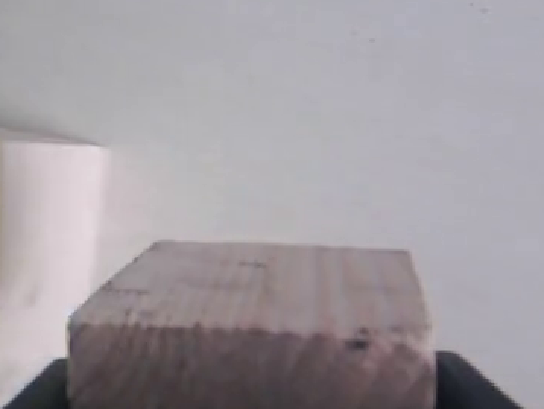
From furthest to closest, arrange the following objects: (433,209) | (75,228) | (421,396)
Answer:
(433,209)
(75,228)
(421,396)

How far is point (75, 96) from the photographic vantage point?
0.281 m

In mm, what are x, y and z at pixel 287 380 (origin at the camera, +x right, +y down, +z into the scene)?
(2, 23, 98)

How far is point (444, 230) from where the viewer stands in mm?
265

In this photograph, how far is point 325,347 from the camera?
97 millimetres

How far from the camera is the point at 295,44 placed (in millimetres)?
266

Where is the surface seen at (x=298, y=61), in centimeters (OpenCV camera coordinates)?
(0.9, -5.1, 26.7)

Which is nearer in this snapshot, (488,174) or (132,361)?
(132,361)

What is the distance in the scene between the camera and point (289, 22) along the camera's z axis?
0.265 metres

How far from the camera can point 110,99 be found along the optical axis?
279 millimetres

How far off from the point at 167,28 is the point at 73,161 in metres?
0.067

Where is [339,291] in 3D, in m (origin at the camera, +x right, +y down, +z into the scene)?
(0.010, 0.013, 0.117)

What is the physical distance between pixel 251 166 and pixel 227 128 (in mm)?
17

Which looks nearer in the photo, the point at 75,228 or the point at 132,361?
the point at 132,361

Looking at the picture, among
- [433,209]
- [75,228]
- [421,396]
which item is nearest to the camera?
[421,396]

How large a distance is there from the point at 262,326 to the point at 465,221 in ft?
0.589

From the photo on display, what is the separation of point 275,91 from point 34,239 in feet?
0.335

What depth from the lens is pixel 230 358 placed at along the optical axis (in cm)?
9.8

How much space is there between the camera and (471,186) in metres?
0.262

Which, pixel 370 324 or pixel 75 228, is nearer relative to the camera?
pixel 370 324

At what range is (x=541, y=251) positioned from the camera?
26.0cm

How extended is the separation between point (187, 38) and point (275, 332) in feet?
0.634
